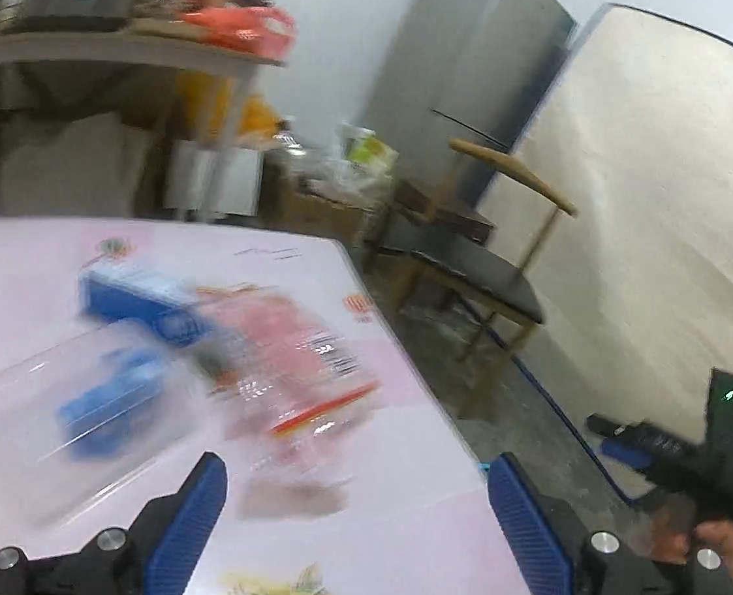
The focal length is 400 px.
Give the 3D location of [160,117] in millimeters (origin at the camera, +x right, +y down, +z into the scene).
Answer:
(-728, -684, 1225)

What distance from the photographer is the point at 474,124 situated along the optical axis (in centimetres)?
169.7

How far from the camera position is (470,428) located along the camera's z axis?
1.150 meters

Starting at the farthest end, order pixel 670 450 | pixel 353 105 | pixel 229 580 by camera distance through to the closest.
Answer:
1. pixel 353 105
2. pixel 670 450
3. pixel 229 580

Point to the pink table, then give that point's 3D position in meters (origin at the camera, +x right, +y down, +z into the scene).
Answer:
(385,571), at (0.014, 0.182, 0.223)

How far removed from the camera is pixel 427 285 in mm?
1847

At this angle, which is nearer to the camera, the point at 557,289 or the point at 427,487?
the point at 427,487

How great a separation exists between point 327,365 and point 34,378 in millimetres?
241

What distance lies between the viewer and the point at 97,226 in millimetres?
426

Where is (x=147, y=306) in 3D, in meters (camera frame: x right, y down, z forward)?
(-0.182, 0.002, 0.302)

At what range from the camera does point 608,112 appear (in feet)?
4.381

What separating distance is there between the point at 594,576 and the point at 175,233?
53.3 centimetres

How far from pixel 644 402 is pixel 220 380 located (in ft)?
4.612

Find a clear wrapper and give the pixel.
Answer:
[299,370]

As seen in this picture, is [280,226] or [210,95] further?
[280,226]

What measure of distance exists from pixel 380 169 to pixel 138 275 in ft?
5.035

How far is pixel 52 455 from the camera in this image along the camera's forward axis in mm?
191

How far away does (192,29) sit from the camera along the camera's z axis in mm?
589

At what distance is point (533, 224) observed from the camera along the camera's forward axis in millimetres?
1602

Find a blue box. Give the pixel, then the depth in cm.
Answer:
(137,304), 30.2 cm
